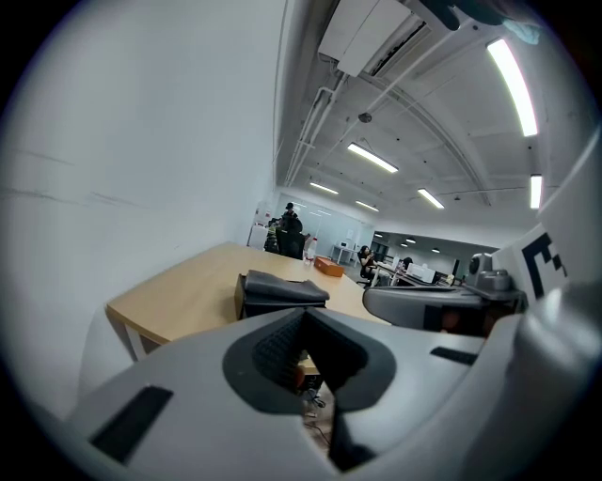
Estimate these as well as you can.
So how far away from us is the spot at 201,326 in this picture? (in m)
0.25
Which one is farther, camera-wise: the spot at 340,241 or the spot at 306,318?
spot at 340,241
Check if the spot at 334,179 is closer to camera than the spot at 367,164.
no
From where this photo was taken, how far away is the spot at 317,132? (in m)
2.10
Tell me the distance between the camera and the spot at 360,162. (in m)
3.78
